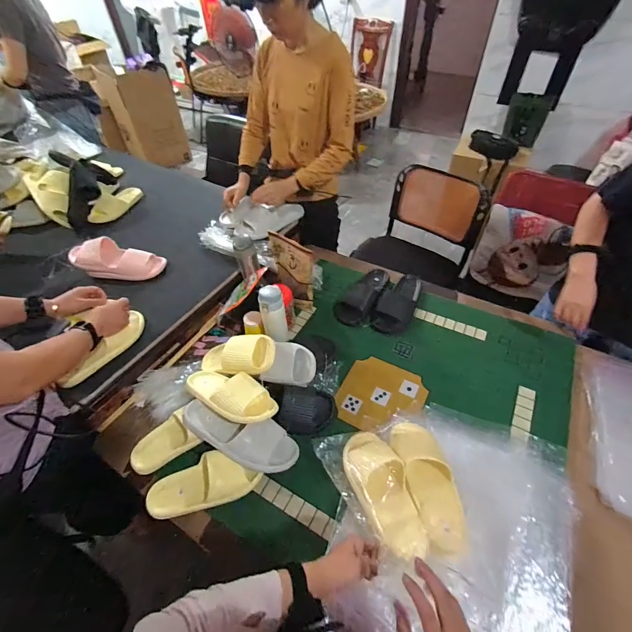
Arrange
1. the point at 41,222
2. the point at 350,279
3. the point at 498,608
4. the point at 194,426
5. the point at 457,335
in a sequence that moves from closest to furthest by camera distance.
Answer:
the point at 498,608 → the point at 194,426 → the point at 457,335 → the point at 350,279 → the point at 41,222

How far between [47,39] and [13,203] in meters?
0.901

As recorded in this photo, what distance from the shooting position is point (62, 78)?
157.9cm

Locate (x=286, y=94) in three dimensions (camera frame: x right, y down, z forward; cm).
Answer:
(-9.4, -69.6, 104.0)

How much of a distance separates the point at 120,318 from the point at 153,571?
0.858 m

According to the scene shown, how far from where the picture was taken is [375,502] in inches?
24.15

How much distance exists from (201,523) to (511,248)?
1345 millimetres

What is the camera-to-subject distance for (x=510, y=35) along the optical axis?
1629mm

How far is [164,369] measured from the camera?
902 mm

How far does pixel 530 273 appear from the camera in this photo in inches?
50.40

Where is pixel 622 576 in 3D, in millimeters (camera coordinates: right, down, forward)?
(566, 481, 611)

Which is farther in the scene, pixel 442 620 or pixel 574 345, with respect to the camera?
pixel 574 345

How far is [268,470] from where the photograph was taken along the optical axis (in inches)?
28.13

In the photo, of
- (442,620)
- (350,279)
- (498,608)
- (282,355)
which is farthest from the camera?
(350,279)

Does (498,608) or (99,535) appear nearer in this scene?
(498,608)

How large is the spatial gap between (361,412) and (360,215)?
73.14 inches

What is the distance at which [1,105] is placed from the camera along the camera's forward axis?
1.591 metres

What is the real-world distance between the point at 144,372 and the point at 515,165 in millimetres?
2058

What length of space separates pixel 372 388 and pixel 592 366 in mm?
573

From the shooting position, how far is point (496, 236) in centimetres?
131.1

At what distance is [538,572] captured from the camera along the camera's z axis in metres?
0.575

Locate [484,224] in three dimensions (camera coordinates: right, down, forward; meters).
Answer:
(0.683, -0.371, 1.336)

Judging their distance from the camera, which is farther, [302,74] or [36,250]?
[36,250]
